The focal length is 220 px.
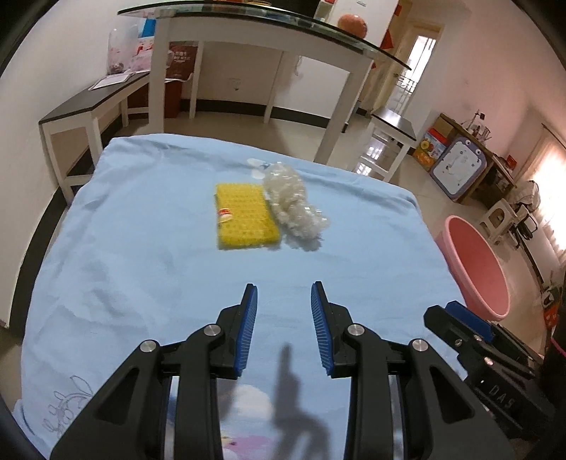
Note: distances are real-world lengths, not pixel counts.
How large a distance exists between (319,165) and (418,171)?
7.535 ft

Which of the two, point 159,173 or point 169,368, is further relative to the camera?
point 159,173

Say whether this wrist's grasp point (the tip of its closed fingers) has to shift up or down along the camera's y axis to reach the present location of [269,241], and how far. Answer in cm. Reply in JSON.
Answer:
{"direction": "up", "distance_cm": 2.6}

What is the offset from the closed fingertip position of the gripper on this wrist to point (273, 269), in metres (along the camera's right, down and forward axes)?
(-0.009, -0.001, 0.068)

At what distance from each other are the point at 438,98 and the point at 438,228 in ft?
5.813

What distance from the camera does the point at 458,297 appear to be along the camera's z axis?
21.8 centimetres

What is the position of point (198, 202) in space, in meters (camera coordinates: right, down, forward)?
(-0.094, -0.033, 0.226)

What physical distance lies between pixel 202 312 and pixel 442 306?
271mm

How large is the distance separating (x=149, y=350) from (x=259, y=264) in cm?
14.2

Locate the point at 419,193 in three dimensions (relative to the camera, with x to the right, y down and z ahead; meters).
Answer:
(1.200, -0.348, 1.630)

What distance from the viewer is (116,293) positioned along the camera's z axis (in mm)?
137

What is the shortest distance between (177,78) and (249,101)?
646 millimetres

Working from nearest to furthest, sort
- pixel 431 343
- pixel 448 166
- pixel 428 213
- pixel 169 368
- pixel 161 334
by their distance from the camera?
pixel 169 368
pixel 161 334
pixel 431 343
pixel 428 213
pixel 448 166

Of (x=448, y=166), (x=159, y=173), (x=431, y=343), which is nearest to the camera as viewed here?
(x=431, y=343)

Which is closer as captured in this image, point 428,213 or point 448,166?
point 428,213

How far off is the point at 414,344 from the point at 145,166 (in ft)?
1.037

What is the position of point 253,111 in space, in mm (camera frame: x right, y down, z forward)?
(-253, -1020, 1625)

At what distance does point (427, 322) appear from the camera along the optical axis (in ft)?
0.413

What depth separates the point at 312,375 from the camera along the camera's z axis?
141 millimetres

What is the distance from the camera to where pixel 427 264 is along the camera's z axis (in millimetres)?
255

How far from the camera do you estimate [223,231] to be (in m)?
0.198

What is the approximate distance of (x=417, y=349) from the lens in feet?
0.203

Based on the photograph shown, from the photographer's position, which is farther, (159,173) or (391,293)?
(159,173)

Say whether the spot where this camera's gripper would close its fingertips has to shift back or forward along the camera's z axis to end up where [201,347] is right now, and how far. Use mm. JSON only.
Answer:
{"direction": "back", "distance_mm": 64}

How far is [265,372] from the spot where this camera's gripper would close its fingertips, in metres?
0.069

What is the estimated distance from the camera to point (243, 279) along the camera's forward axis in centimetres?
18.5

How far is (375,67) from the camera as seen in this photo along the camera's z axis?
235.6cm
